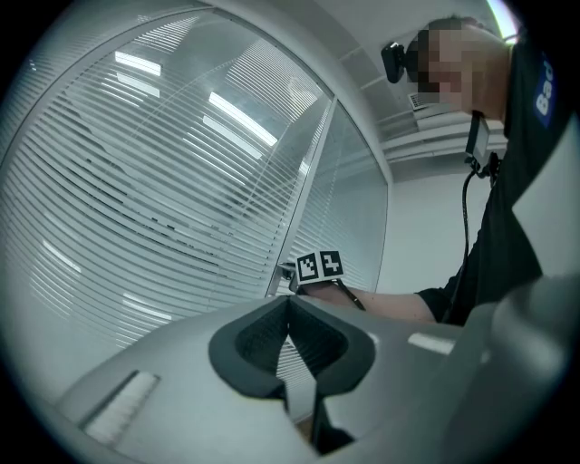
Find the depth of pixel (396, 176). Measure in centimeters.
around 128.0 cm
quick check: pixel (176, 211) or pixel (254, 282) closer to cam?
pixel (176, 211)
Could you work out the distance between pixel (375, 241) and pixel (396, 176) in centimeters?
around 98.5 cm
When you look at this picture and think about how far things are from the camera, which would you say is nearer, pixel (375, 241) or pixel (237, 294)?
pixel (237, 294)
Estimate the real-world distance between pixel (254, 282) and pixel (176, 211). Measure in centimeters.
around 29.4 cm
